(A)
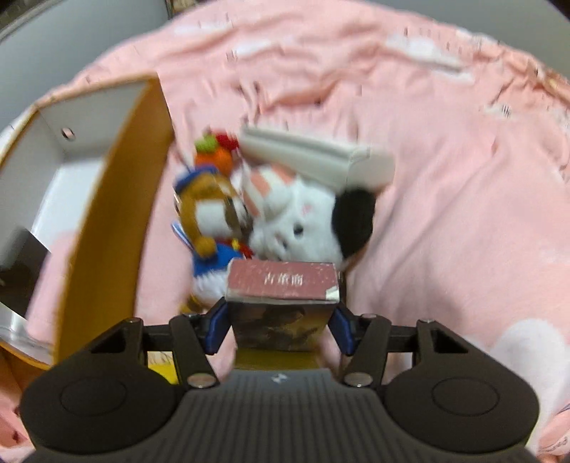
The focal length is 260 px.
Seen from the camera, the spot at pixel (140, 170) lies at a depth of 25 cm.
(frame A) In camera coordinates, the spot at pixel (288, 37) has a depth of 42 cm.
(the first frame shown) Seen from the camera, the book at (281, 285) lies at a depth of 11 cm.
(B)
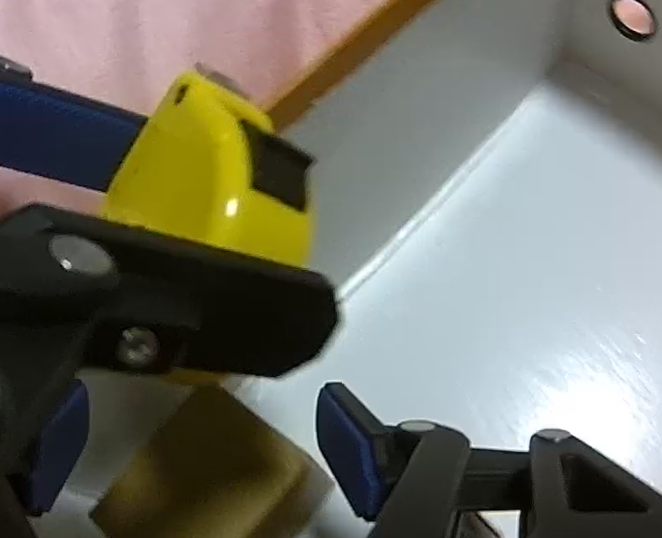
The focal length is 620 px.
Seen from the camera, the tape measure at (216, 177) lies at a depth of 11 cm.
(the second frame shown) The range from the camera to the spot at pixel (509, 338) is 25 cm.
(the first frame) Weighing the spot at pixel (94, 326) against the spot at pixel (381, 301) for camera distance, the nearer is the spot at pixel (381, 301).
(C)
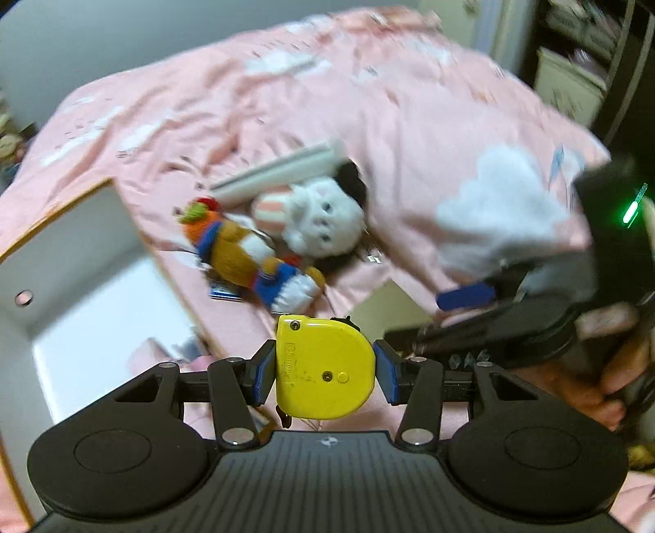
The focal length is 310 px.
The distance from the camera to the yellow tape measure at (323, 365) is 12 cm.
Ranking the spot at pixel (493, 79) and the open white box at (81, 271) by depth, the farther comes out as the spot at pixel (493, 79).
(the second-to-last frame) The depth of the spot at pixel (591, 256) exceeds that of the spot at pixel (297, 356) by 15 cm.
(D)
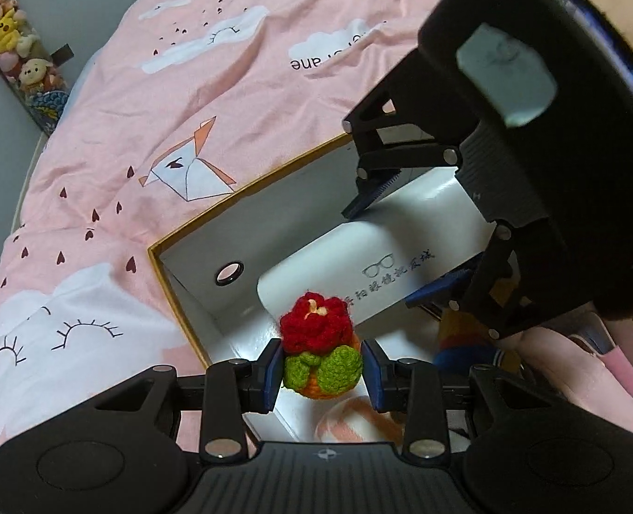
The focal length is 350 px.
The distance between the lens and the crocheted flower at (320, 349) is 13 cm.
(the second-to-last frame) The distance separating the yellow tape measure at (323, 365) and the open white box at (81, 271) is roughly 35 cm.
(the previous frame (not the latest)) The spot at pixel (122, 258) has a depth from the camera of 34 cm.
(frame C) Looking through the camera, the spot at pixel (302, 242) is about 30 cm away.
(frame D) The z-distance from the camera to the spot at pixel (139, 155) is 36 cm.
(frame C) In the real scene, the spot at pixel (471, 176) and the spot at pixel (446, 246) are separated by 7 cm, point to point.
